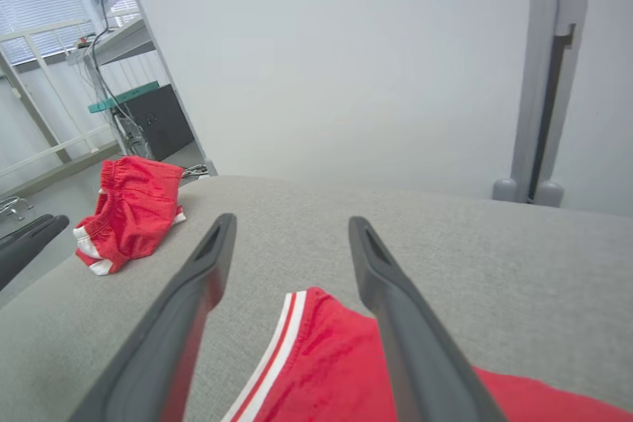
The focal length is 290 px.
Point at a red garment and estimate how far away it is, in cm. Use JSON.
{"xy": [118, 235], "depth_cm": 38.1}
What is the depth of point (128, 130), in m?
2.041
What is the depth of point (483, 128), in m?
0.520
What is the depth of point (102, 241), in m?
0.366
